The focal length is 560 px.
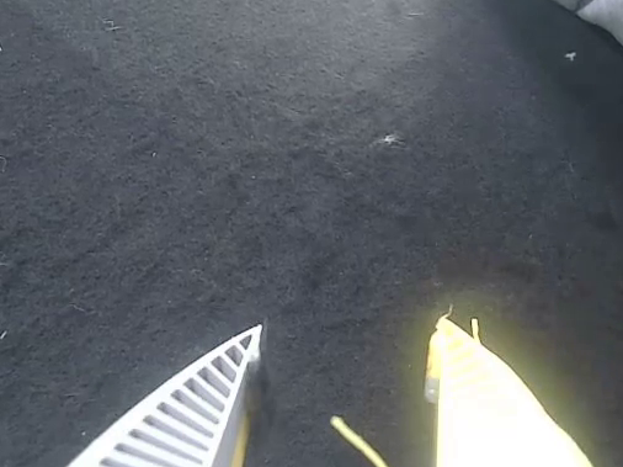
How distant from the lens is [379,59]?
323 mm

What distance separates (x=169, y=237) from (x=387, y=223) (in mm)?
95

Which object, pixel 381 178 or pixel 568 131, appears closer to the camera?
pixel 381 178

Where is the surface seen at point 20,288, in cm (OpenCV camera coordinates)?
(-10.5, 2.0, 20.7)

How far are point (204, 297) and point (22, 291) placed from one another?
0.211 feet

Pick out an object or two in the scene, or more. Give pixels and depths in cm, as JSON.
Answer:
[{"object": "table", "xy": [193, 131], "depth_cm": 26.5}]

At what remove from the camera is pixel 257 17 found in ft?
1.071

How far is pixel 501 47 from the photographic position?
0.351m

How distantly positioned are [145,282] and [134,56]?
0.443 feet

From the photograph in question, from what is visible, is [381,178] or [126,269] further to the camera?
[381,178]

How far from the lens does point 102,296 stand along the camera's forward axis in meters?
0.210

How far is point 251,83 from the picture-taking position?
29.2 cm

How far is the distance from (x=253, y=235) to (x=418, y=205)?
80mm

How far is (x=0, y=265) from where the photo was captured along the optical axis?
21.1 cm

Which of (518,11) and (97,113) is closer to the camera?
(97,113)

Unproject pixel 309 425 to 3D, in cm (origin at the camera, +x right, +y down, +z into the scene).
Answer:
(-0.1, 6.6, 19.3)

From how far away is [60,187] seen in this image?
0.772 feet

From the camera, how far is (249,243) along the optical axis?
23.3 centimetres
